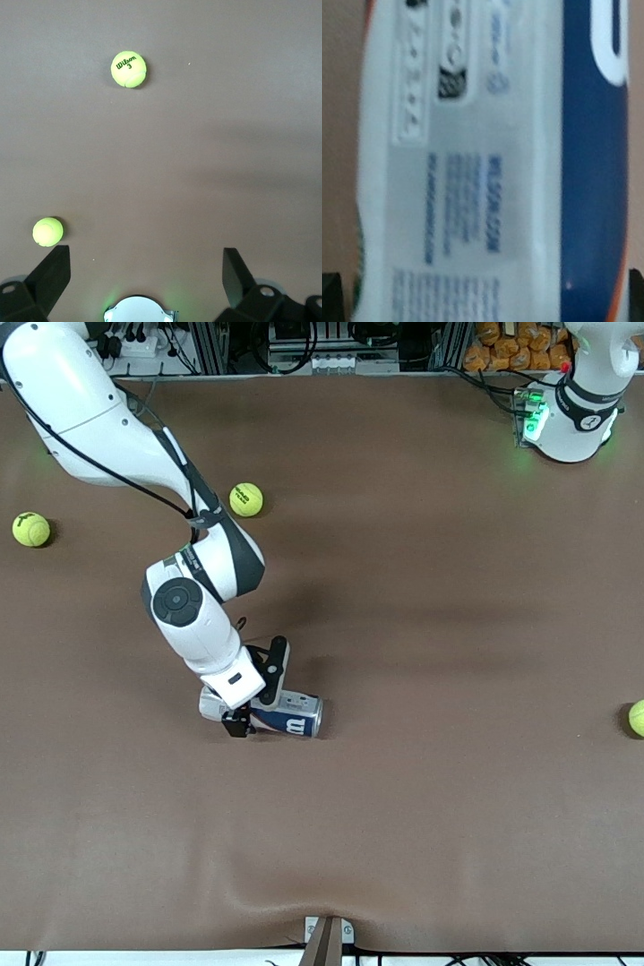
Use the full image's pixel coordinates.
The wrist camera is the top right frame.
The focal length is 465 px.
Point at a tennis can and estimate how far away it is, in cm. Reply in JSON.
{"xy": [495, 66], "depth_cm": 9.5}
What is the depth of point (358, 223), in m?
0.104
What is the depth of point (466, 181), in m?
0.093
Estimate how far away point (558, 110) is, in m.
0.097
